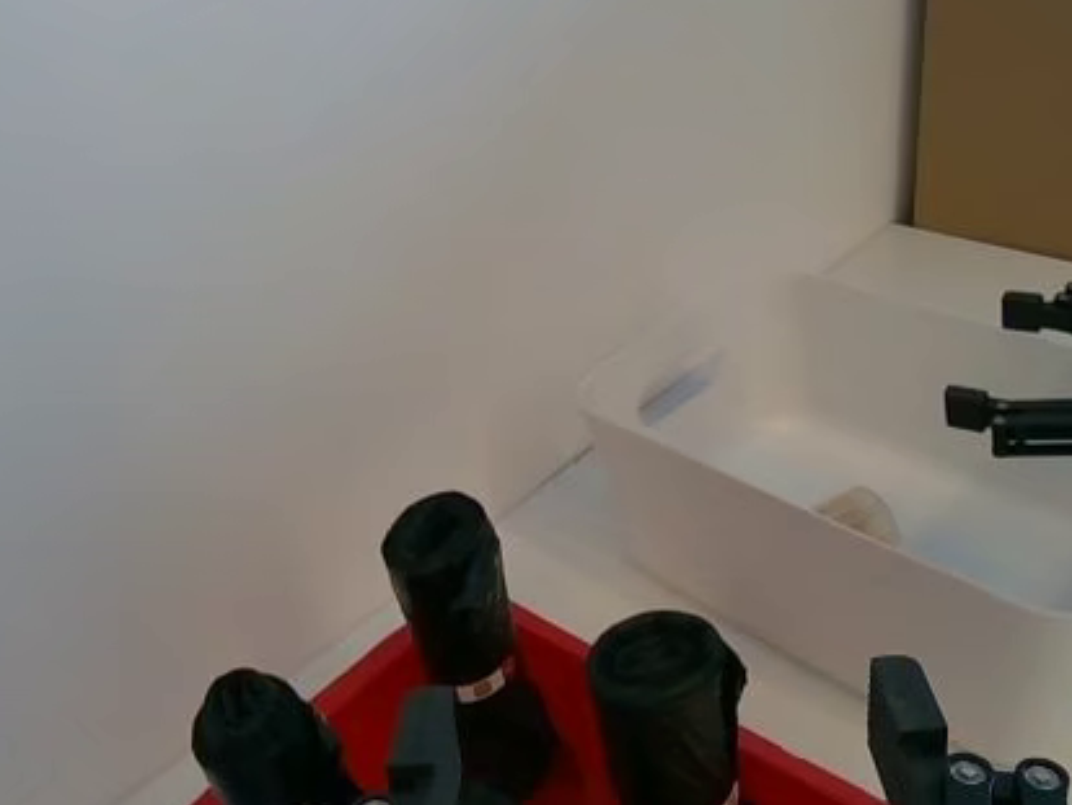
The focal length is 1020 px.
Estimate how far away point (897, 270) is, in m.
0.901
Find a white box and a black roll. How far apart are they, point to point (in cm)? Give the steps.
White box: at (780, 399), depth ≈ 68.9 cm
Black roll: at (664, 676), depth ≈ 32.9 cm
Gap in the image plane ≈ 12.3 cm
Depth gap = 68.9 − 32.9 = 36.0 cm
Total distance = √(gap in the image plane² + depth gap²) = √(12.3² + 36.0²) = 38.0 cm
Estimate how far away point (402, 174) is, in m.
0.521
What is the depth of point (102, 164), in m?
0.404
